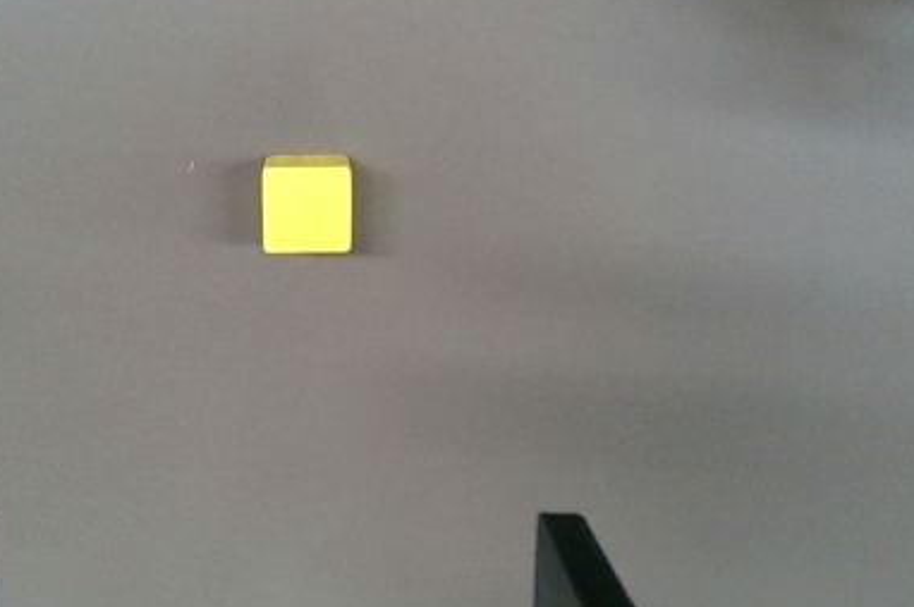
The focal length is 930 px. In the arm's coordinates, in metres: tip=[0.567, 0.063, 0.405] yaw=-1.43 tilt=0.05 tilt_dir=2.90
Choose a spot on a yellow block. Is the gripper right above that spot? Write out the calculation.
Yellow block: pixel (309, 189)
Going straight down, the gripper lands at: (318, 206)
Offset right in the picture ≈ -0.005 m
Offset up in the picture ≈ 0.010 m
Picture right, in the arm's axes = (cos(yaw), sin(yaw)) = (cos(-1.43), sin(-1.43)) = (0.140, -0.990)
Picture up, in the arm's axes = (-sin(yaw), cos(yaw)) = (0.990, 0.140)
Move = offset right × picture right + offset up × picture up = -0.005 × (0.140, -0.990) + 0.010 × (0.990, 0.140) = (0.009, 0.006) m
New position = tip + move = (0.567, 0.063) + (0.009, 0.006) = (0.576, 0.069) m
Distance to move = √(0.009² + 0.006²) = 0.011 m
Lined up (within 0.02 m)? 0.011 < 0.02, so yes
